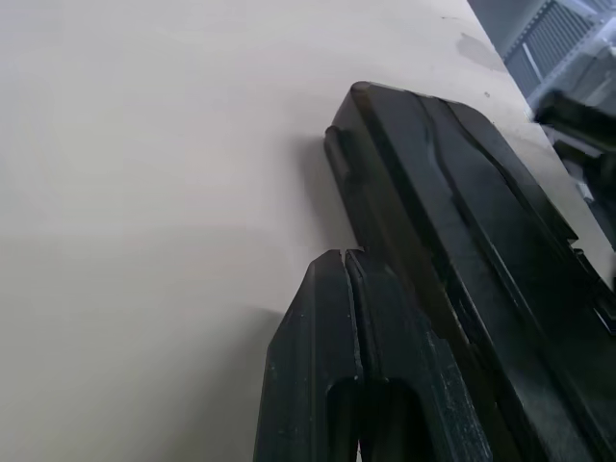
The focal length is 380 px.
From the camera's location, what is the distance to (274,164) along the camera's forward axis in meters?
0.14

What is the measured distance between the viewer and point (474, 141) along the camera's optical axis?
14.9cm

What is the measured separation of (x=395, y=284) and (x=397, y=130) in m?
0.07

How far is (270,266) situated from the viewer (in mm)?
109

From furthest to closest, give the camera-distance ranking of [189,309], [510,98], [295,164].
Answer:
[510,98]
[295,164]
[189,309]

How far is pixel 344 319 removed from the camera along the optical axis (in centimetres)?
6.5

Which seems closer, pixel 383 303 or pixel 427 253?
pixel 383 303

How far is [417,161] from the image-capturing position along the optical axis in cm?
12.5

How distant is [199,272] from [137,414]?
0.116ft

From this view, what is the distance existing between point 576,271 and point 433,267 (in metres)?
0.05

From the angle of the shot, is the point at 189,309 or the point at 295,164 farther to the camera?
the point at 295,164

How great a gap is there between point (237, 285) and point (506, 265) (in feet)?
0.25

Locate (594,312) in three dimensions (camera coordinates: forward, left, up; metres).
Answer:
(0.107, -0.081, -0.023)

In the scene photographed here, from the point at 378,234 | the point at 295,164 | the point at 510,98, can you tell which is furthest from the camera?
the point at 510,98

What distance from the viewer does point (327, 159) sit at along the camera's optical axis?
0.15 m

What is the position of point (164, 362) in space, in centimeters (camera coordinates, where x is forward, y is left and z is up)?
(8.4, 3.2, -2.9)

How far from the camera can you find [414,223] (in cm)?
10.9

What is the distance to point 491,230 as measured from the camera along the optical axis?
0.12 metres

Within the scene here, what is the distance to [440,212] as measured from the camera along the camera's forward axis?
0.11 m

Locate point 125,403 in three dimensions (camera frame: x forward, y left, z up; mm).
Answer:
(77, 38, -35)

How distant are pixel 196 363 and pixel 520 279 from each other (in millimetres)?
87

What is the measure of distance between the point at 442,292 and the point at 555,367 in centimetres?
3.0

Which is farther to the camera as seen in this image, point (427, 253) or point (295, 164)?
point (295, 164)
